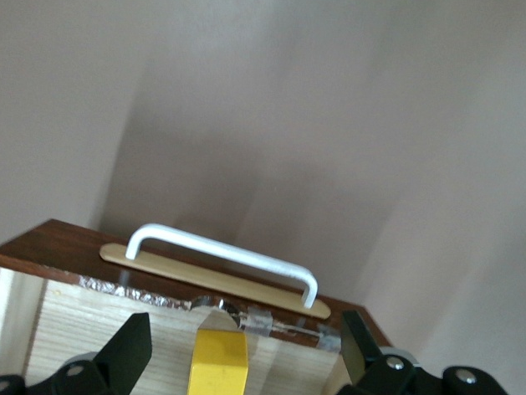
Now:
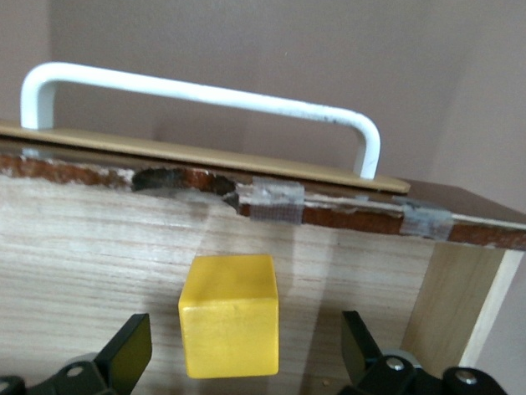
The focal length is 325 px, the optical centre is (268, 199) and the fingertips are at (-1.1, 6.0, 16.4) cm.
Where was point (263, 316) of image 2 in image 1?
[238, 377]
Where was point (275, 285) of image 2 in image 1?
[246, 355]
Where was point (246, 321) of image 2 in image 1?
[227, 378]
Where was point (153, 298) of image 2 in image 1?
[165, 350]
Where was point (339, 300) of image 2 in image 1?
[282, 366]
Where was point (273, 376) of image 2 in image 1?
out of view
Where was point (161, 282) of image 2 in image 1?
[173, 341]
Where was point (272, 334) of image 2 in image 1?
[241, 388]
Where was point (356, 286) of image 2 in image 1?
[294, 359]
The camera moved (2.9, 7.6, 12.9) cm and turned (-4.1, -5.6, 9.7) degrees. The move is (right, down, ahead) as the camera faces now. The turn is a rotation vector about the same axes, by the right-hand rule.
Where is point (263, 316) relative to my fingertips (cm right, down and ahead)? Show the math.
Match in image 1: (238, 377)
Lens distortion: small
Without the rotation = (238, 377) rotated by (4.1, 5.6, -9.7) degrees = (298, 348)
Parallax in x = 298 - 263 = 35 px
Pixels from centre = 298 - 268 = 30 px
Depth = (focal length * move right - pixels from centre * move ahead) / parallax = (325 * 2.9 - 30 * 12.9) / 35 = (942.5 - 387) / 35 = 555.5 / 35 = 15.9 cm
Right of the camera = (x - centre x) * depth / focal length = (263 - 268) * 15.9 / 325 = -0.2 cm
Down from the camera = (y - centre y) * depth / focal length = (316 - 199) * 15.9 / 325 = 5.7 cm
Offset = (right, down, depth) - fingertips = (-0.2, 5.7, 15.9) - (-1.1, 6.0, 16.4) = (0.9, -0.3, -0.5) cm
Between the fingers? yes
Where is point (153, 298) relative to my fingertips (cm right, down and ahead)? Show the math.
Match in image 1: (165, 350)
Lens distortion: small
Without the rotation = (165, 350) rotated by (4.1, 5.6, -9.7) degrees = (225, 331)
Parallax in x = 225 - 153 = 72 px
Pixels from centre = 225 - 268 = -43 px
Depth = (focal length * move right - pixels from centre * move ahead) / parallax = (325 * 2.9 - (-43) * 12.9) / 72 = (942.5 - (-554.7)) / 72 = 1497.2 / 72 = 20.8 cm
Right of the camera = (x - centre x) * depth / focal length = (153 - 268) * 20.8 / 325 = -7.4 cm
Down from the camera = (y - centre y) * depth / focal length = (298 - 199) * 20.8 / 325 = 6.3 cm
Offset = (right, down, depth) - fingertips = (-7.4, 6.3, 20.8) - (-1.1, 6.0, 16.4) = (-6.3, 0.3, 4.4) cm
Between the fingers? no
